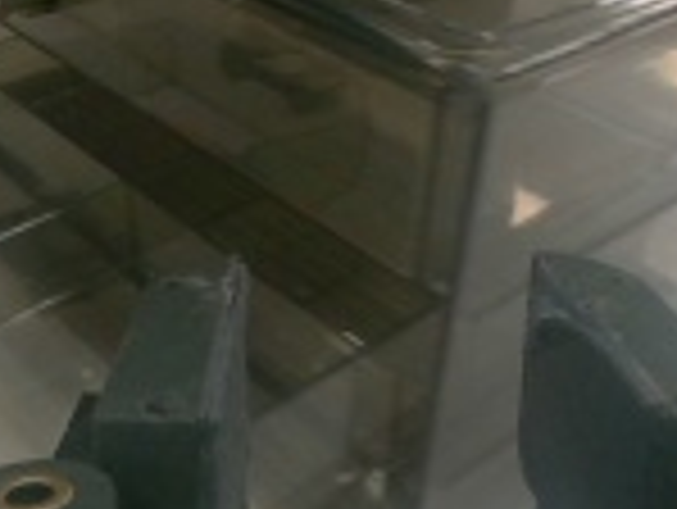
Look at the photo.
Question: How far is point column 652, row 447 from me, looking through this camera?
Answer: 0.069 m

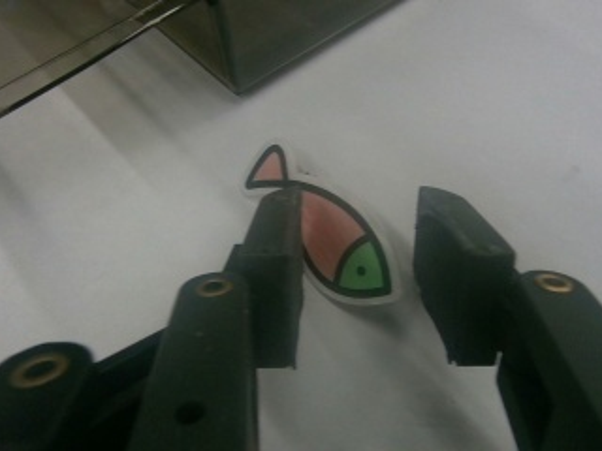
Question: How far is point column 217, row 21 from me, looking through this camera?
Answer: 0.116 m

